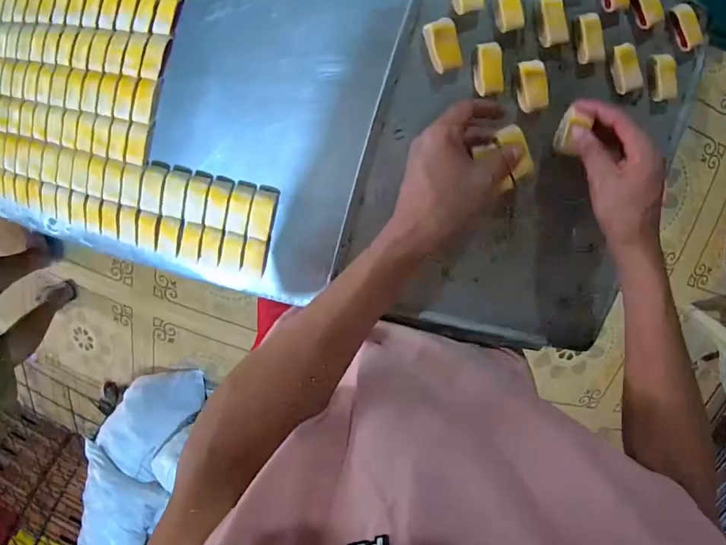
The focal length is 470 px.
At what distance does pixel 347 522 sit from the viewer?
249 mm

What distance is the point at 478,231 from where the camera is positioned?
480 mm

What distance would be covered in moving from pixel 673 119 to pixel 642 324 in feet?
0.789

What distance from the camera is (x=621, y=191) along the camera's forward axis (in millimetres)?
344

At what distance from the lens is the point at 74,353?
1632mm

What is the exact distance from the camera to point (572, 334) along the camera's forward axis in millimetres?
517

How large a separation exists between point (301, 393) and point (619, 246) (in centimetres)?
28.8

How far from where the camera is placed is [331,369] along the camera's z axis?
36.0cm

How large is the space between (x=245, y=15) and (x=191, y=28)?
0.062 metres

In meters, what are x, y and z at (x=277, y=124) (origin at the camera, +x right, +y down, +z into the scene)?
(-0.090, -0.148, 0.455)

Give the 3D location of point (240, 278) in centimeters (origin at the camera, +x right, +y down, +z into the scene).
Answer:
(-13.9, 0.8, 51.3)

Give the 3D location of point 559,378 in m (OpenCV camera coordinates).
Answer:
(0.671, 0.384, 1.495)

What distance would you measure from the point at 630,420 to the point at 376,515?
9.98 inches

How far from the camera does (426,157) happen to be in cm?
36.7

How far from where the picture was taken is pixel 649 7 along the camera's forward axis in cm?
34.2

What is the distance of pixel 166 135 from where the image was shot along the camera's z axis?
1.528 feet
